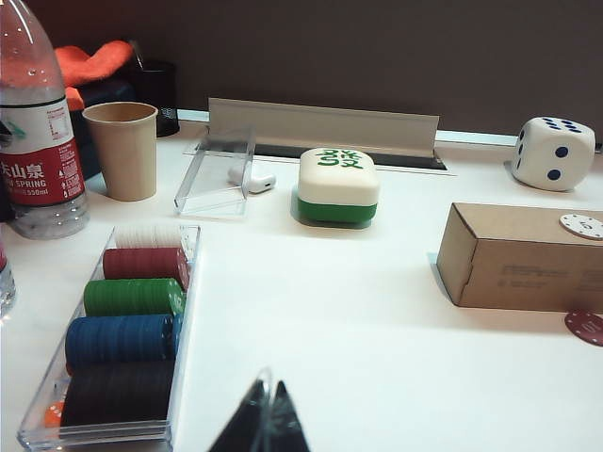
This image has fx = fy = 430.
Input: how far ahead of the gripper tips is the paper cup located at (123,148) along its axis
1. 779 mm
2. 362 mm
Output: 2
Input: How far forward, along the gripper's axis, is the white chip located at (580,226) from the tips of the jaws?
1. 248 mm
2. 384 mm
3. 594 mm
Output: 1
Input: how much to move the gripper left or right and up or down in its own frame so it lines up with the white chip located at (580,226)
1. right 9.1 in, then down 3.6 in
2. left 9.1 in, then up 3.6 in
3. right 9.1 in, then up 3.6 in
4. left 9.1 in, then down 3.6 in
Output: 1
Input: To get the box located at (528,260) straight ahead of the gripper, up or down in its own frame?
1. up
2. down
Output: 2
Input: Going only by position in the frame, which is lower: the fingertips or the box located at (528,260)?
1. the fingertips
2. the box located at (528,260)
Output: 1
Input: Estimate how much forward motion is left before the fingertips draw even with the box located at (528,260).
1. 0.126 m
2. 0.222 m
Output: 2
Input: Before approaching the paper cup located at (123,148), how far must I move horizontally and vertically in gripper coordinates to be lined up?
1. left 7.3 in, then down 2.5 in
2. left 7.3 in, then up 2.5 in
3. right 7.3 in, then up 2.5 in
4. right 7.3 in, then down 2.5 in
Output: 1
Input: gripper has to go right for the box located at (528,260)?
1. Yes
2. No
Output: 1
